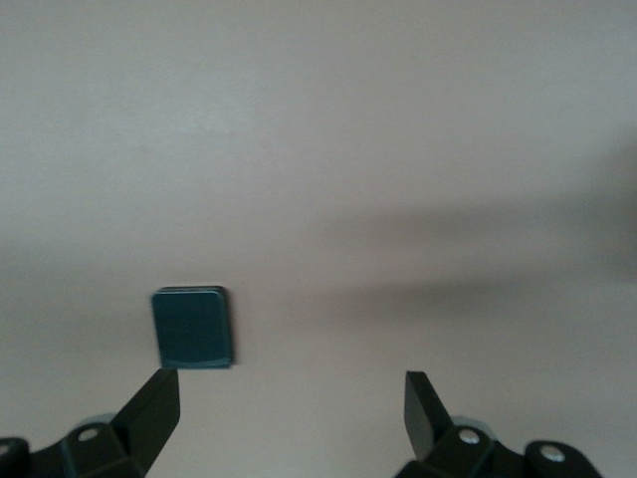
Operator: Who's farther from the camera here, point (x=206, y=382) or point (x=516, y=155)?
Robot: point (x=206, y=382)
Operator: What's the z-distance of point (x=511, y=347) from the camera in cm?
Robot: ~37.2 centimetres
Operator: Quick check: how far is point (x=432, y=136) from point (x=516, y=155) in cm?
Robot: ~7.6 centimetres
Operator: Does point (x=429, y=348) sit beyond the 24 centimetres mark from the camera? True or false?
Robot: true
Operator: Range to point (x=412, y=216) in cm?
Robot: ~35.4 centimetres
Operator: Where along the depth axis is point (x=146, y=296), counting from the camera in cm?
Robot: ~38.5 centimetres
